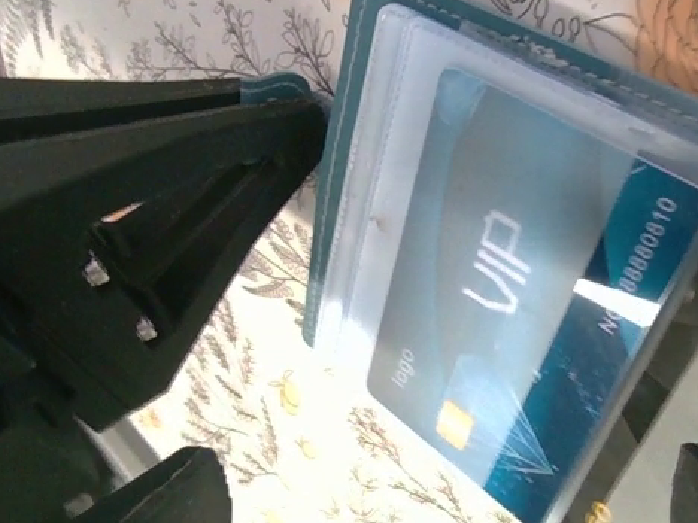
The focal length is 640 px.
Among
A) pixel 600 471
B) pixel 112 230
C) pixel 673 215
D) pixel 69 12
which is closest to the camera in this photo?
pixel 673 215

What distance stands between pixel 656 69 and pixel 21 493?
0.132m

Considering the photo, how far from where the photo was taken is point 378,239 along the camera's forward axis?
0.148 metres

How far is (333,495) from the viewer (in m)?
0.219

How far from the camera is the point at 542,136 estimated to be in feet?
0.353

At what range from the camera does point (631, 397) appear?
107 millimetres

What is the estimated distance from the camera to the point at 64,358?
13.8 cm

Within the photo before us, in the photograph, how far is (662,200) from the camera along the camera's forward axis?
0.307ft

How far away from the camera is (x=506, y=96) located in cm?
11.1

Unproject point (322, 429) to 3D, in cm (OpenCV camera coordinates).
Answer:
(-0.8, 5.5, 21.3)

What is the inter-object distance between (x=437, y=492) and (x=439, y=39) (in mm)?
121

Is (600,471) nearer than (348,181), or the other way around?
(600,471)

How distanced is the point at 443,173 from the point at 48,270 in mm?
76

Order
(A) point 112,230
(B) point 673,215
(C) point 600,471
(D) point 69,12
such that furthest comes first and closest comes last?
(D) point 69,12, (A) point 112,230, (C) point 600,471, (B) point 673,215

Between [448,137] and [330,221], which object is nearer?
[448,137]

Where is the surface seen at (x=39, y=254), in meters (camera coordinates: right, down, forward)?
(-0.055, -0.001, 0.124)

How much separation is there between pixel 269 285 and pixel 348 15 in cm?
9.3

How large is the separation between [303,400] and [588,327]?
12.5cm

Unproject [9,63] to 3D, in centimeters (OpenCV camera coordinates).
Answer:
(-16.2, -9.6, 33.5)

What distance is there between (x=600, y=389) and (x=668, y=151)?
0.045m

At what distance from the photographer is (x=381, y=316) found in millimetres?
155

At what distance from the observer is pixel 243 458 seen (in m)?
0.263

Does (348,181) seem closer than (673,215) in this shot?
No
